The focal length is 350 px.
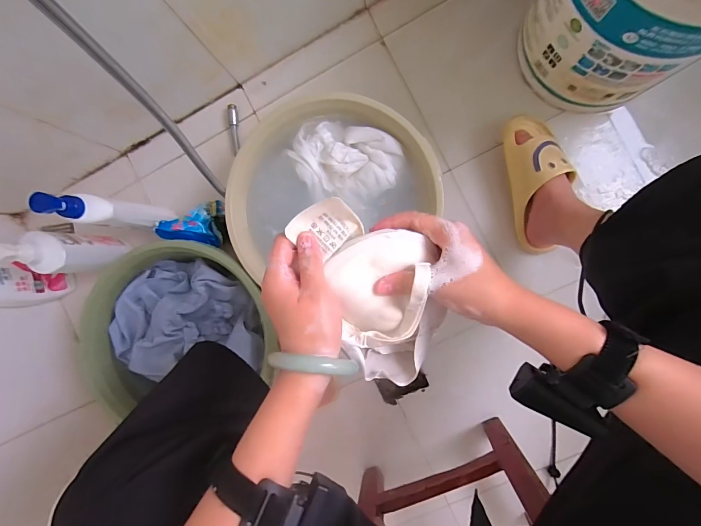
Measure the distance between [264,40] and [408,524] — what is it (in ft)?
3.350

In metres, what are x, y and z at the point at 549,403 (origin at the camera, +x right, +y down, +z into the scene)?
(0.164, 0.115, 0.287)

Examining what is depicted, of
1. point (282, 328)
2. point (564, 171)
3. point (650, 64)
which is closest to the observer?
point (282, 328)

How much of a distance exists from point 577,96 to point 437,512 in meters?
0.831

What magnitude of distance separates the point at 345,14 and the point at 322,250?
24.25 inches

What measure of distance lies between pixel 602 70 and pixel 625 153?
0.737ft

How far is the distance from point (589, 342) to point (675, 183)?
0.946 ft

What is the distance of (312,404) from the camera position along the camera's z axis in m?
0.265

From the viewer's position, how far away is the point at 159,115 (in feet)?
1.318

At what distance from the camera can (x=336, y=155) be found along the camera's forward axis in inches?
23.48

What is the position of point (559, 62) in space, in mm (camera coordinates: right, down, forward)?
(339, -324, 563)

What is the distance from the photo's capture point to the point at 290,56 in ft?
2.365

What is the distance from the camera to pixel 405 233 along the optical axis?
0.997ft

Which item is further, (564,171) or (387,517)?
(387,517)

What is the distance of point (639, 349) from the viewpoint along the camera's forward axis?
9.60 inches

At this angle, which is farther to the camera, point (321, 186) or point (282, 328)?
point (321, 186)

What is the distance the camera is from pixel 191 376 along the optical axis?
38.6cm

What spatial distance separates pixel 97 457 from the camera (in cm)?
30.5

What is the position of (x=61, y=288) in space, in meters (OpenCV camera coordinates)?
(-0.647, 0.058, 0.777)

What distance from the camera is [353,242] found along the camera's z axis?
300mm

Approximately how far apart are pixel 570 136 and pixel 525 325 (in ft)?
1.953

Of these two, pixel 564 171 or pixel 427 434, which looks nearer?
pixel 564 171

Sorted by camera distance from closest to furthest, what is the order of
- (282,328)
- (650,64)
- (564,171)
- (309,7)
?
(282,328) → (650,64) → (564,171) → (309,7)
